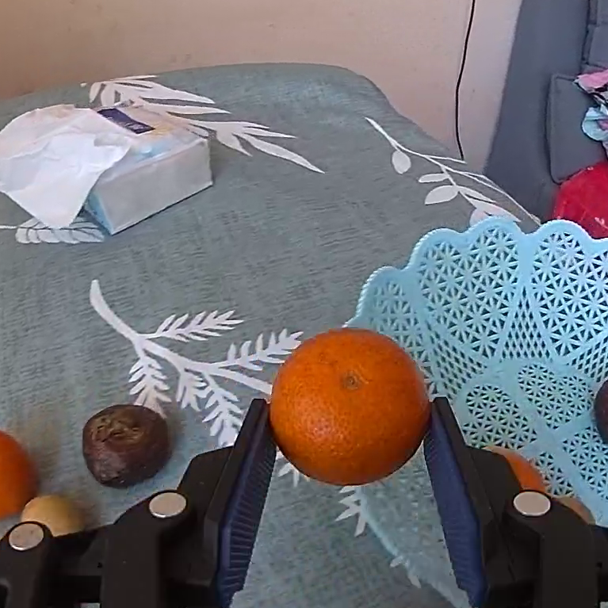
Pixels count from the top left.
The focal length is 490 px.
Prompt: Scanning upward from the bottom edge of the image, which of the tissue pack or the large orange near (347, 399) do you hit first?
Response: The large orange.

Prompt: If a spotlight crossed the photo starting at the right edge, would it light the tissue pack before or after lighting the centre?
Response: After.

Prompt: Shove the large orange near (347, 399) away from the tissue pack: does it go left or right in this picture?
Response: Right.

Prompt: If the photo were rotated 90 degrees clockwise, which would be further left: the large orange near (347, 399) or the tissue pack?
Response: The large orange.

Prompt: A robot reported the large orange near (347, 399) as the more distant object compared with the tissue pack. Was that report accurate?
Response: No.

